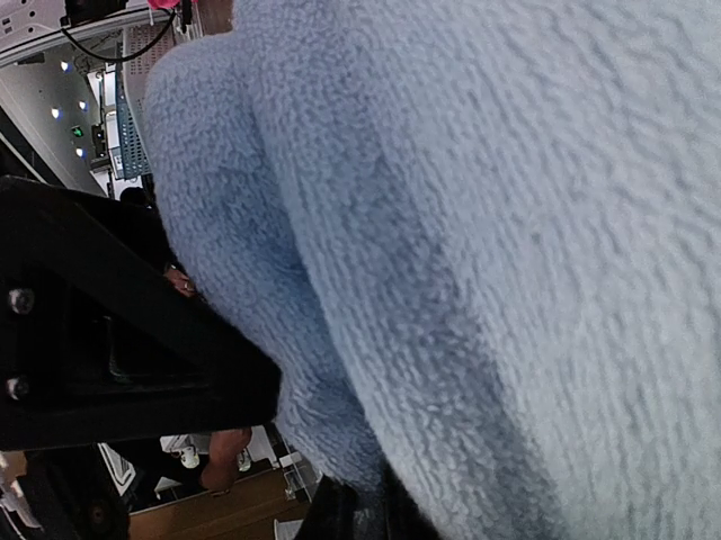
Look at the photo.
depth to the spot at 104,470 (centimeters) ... 11.8
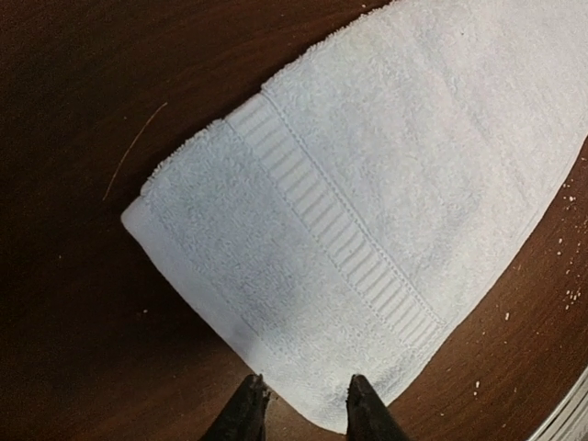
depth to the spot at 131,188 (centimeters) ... 12.7
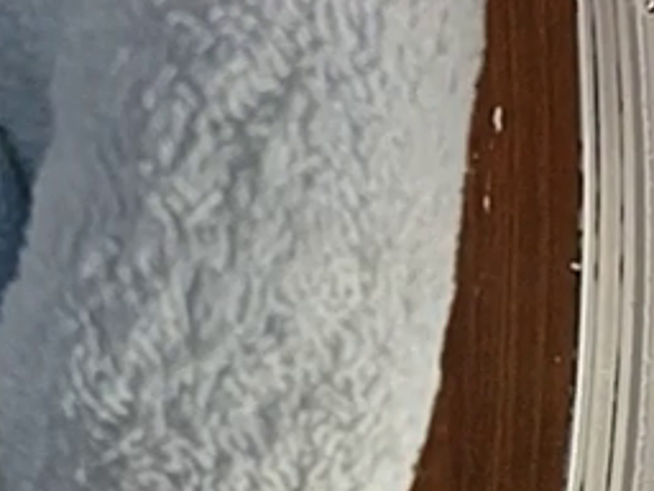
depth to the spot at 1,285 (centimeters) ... 8.2
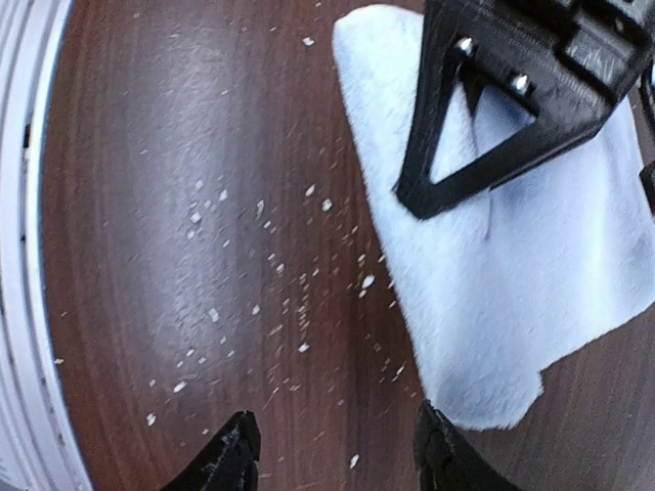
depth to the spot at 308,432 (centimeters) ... 16.5
